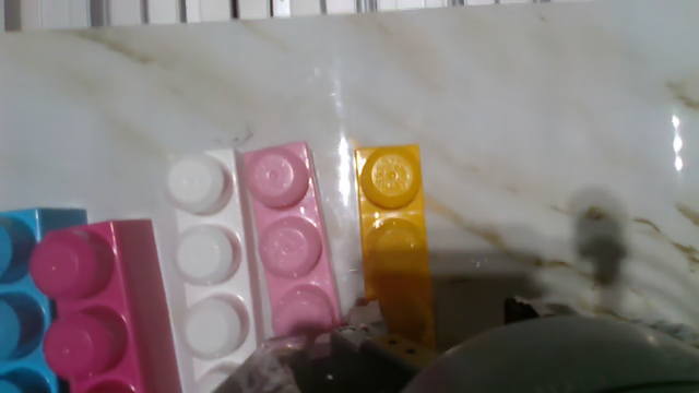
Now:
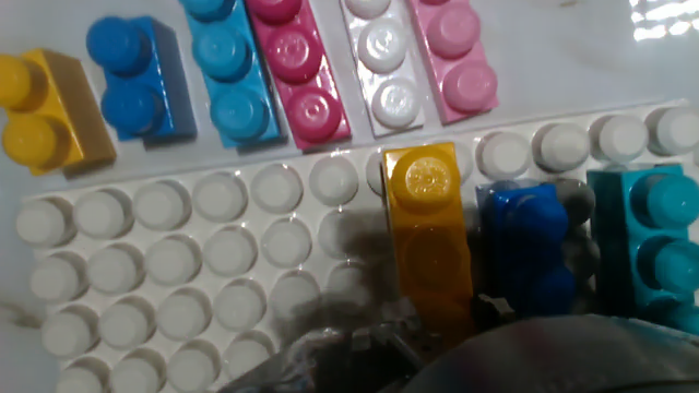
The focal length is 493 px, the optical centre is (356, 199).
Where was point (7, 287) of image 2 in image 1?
out of view
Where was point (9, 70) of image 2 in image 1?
out of view
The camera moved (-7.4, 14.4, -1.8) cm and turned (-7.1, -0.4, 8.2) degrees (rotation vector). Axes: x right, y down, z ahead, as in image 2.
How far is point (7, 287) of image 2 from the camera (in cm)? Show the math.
Match in image 1: out of view, so can't triangulate
Depth ≈ 24.9 cm
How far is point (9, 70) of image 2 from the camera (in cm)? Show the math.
Match in image 1: out of view, so can't triangulate
Depth ≈ 19.9 cm
